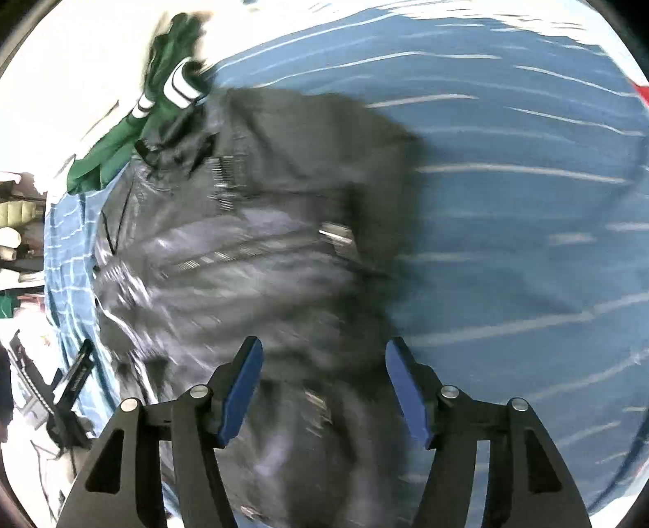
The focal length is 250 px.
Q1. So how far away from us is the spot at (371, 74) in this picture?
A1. about 5.7 inches

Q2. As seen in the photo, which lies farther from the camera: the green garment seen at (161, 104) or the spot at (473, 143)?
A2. the green garment seen at (161, 104)

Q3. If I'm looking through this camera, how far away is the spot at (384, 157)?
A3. about 5.6 inches

